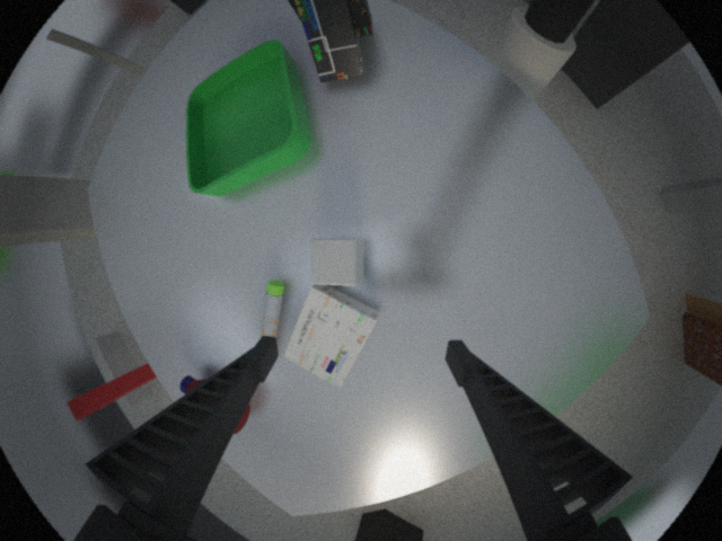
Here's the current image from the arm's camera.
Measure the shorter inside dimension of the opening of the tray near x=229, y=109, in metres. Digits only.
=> 0.14
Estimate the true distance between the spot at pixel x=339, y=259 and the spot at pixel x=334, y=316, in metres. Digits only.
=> 0.05
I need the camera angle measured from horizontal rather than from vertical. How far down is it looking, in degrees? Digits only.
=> 77
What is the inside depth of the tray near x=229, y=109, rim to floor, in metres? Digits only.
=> 0.03
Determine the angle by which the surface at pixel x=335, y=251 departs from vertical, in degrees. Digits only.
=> 90
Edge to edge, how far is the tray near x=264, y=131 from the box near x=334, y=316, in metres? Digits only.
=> 0.13
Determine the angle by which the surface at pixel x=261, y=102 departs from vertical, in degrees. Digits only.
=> 90
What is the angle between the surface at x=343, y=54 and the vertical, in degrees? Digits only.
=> 36
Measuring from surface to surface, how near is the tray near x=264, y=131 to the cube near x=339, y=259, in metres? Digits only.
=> 0.09
